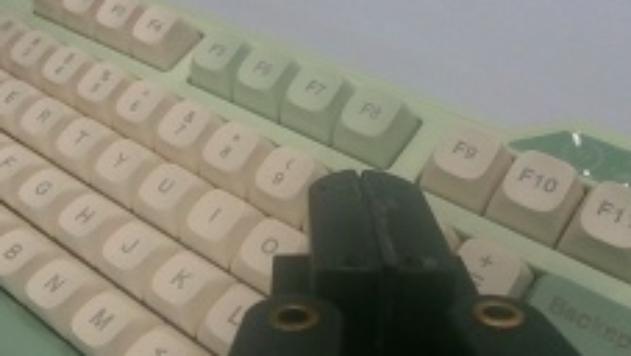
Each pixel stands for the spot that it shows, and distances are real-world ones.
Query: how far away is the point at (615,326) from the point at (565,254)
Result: 0.9 inches.
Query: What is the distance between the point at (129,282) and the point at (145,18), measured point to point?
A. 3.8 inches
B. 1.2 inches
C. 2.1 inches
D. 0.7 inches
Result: A
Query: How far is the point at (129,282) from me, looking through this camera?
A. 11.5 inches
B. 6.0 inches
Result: B
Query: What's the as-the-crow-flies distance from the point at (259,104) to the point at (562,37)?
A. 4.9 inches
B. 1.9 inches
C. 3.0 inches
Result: A
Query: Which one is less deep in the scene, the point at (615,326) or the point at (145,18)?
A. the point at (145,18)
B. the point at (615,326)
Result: B
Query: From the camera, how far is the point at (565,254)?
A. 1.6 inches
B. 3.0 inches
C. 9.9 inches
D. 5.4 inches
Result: D
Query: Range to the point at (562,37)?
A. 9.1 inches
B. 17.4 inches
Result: A
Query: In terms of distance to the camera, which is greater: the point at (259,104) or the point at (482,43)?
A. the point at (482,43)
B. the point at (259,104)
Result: A
